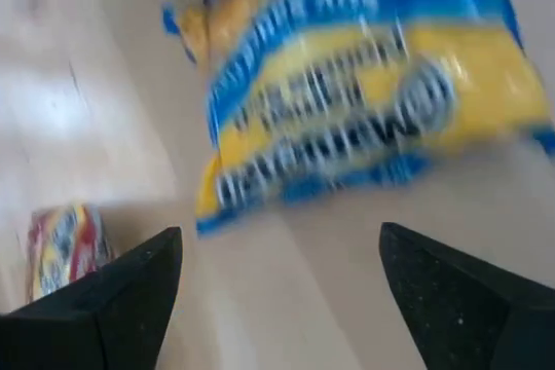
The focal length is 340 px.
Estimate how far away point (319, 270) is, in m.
0.152
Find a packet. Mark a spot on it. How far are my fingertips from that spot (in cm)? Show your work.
Where the fingertips would meet: at (281, 241), depth ≈ 10.9 cm
Packet: at (363, 94), depth ≈ 10.9 cm
Forward = object depth - fingertip depth = 10.9 - 10.9 = 0.0 cm
Right of the fingertips ≈ 2.7 cm
Down from the fingertips ≈ -4.8 cm
Distance = √(forward² + right² + down²) = √(0.0² + 2.7² + (-4.8)²) = 5.5 cm
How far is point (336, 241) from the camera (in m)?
0.148
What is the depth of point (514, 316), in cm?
5.8
